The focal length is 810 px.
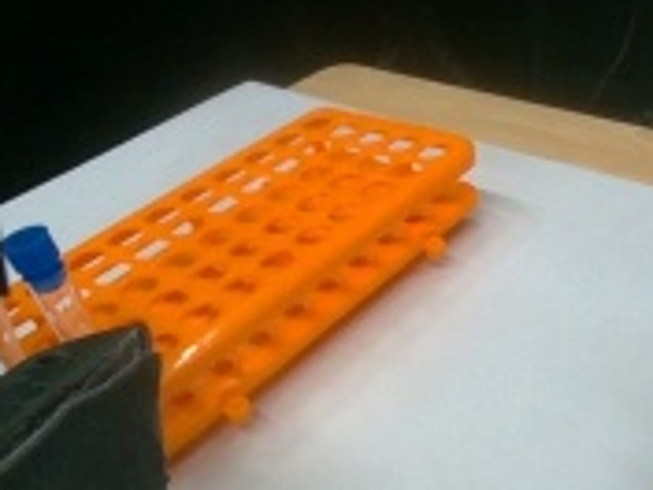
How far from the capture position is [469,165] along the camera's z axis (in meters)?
0.422

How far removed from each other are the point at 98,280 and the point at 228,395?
0.099m

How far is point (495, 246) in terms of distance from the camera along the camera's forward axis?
42.7cm

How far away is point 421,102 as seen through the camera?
2.129ft

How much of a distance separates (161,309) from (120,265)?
1.93 inches

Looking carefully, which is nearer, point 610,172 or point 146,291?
point 146,291

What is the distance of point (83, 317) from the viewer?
308 mm

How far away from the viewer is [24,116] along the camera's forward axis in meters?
1.158

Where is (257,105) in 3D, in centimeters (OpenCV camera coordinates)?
(-5.0, -10.8, 66.2)

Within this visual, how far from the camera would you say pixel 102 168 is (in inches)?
24.53

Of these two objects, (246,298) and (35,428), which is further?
(246,298)

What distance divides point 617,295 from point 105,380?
330 mm

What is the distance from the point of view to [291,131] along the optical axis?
1.610 feet

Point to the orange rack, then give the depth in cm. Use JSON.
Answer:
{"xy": [283, 239], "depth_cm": 38.9}

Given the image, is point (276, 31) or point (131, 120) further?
point (276, 31)

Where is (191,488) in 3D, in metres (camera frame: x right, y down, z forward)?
(-0.054, 0.099, 0.335)

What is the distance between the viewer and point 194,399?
34.8cm

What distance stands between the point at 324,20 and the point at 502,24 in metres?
0.357
